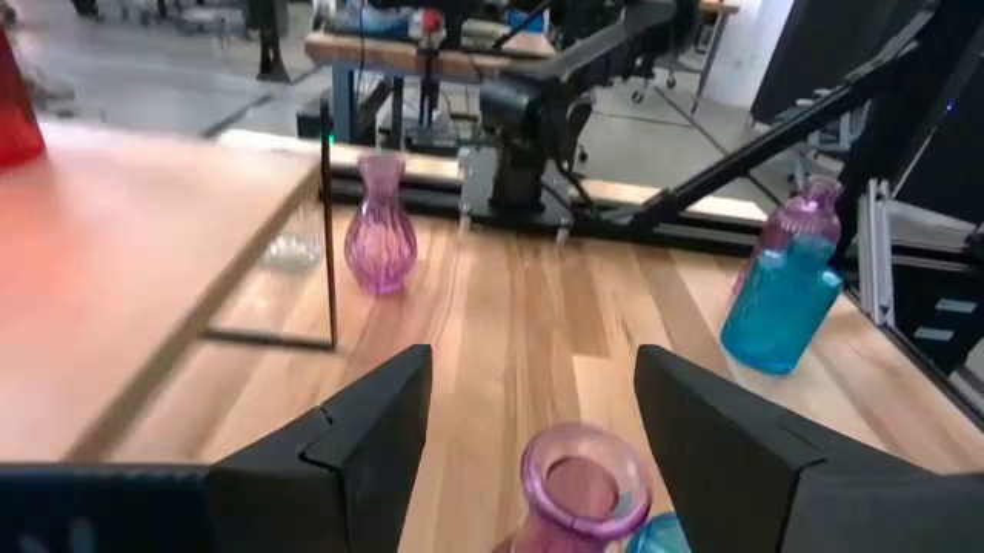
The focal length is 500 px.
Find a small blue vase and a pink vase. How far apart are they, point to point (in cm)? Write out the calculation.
Small blue vase: at (791, 291), depth: about 38.2 cm
Pink vase: at (380, 238), depth: about 40.5 cm
Difference across the image: about 32.5 cm
Depth difference = 40.5 - 38.2 = 2.3 cm
Total distance = sqrt(difference across the image^2 + depth difference^2) = sqrt(32.5^2 + 2.3^2) = 32.6 cm
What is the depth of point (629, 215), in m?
0.57
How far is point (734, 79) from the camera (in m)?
5.12
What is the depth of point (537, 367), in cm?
37.5
